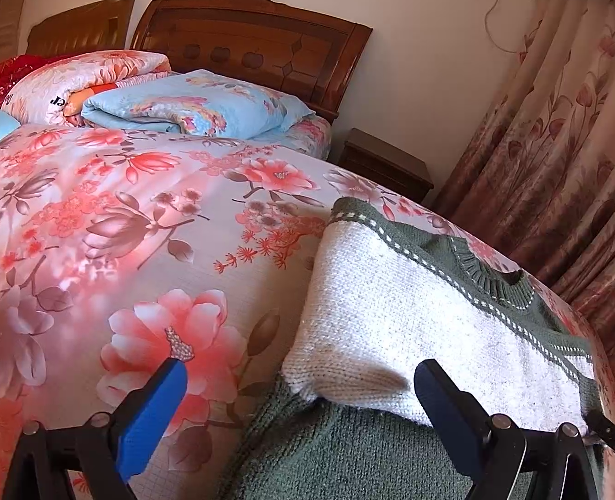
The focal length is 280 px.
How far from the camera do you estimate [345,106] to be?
4.780 ft

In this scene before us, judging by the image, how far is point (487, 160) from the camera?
1.085 metres

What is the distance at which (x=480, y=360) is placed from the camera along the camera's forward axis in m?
0.153

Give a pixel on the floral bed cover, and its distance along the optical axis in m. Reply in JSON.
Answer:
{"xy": [87, 243], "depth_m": 0.145}

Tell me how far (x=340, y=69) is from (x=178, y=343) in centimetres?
152.8

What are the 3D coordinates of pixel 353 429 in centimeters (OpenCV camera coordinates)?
(2.3, 8.6, 11.5)

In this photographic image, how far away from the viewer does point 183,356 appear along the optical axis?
0.123 metres

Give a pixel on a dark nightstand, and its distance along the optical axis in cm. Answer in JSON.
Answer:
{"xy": [385, 165], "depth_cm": 126.0}

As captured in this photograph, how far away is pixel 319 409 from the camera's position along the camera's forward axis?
0.109m

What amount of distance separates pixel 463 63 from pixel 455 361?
5.386ft

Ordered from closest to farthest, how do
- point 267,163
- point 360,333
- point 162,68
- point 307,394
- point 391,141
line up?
point 307,394 < point 360,333 < point 267,163 < point 162,68 < point 391,141

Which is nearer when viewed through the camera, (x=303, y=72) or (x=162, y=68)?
(x=162, y=68)

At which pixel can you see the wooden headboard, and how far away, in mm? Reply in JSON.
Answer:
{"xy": [257, 36], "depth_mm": 1209}

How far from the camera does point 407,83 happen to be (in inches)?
50.57

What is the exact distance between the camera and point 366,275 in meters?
0.165

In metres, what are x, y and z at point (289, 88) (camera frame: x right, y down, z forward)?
(-0.091, -0.878, 1.344)

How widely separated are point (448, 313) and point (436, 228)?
186 millimetres

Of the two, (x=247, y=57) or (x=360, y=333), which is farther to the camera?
(x=247, y=57)

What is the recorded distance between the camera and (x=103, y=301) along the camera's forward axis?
125 mm

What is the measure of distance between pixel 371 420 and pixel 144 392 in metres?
0.107
